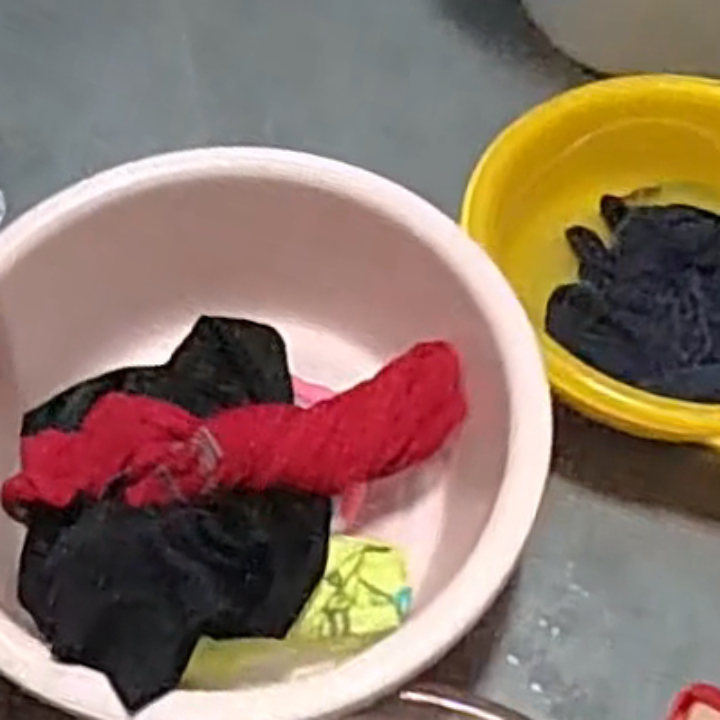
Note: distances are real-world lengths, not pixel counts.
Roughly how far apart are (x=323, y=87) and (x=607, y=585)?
0.505 metres

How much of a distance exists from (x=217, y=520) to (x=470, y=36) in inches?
22.36

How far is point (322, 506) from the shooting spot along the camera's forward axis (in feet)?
2.495

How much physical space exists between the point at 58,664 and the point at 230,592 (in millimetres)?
110

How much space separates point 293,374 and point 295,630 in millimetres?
177

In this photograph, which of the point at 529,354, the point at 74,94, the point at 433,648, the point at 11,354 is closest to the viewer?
the point at 433,648

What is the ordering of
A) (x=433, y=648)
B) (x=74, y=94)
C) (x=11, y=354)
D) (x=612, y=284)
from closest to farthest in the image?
(x=433, y=648), (x=11, y=354), (x=612, y=284), (x=74, y=94)

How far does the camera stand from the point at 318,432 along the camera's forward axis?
76.4cm

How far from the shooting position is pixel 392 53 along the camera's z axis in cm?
108.4

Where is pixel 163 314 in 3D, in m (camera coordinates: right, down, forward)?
(-0.143, -0.033, 0.857)

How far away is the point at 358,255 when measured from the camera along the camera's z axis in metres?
0.873

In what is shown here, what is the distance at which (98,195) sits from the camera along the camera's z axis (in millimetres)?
789

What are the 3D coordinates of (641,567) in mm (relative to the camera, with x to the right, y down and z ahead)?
(185, 136, 819)

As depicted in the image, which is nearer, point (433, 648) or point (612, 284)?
point (433, 648)

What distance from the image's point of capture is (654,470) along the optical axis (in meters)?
0.843

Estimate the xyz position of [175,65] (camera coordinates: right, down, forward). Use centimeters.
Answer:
(-17.1, -27.3, 107.9)

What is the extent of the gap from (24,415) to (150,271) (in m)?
0.135

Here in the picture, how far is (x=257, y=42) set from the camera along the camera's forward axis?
3.582 ft

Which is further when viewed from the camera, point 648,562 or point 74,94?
point 74,94

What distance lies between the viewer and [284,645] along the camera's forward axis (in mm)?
731

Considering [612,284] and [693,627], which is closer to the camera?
[693,627]

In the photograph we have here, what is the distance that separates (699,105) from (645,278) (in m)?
0.133

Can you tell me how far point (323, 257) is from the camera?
874 mm
